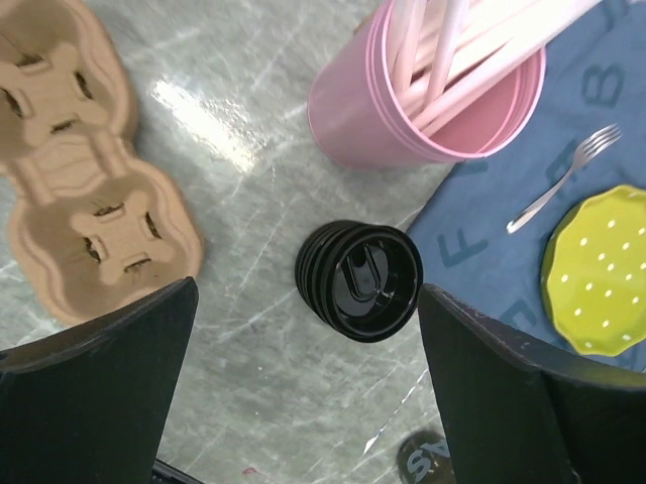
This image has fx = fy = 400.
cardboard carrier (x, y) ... column 86, row 172
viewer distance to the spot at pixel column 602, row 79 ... 42.2cm
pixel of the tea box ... Not in frame
